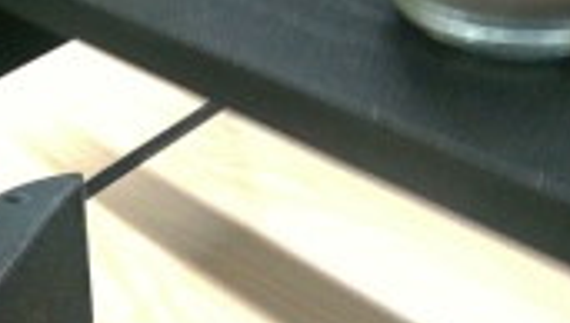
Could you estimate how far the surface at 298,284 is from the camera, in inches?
13.5 inches.
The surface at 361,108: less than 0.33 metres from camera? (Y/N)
Y
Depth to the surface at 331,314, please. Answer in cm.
Somewhere near 32.6 centimetres.
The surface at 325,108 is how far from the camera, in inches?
6.0 inches.
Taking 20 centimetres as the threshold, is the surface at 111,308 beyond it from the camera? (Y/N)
Y
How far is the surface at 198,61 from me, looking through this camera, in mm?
The surface at 198,61 sits about 173 millimetres away.
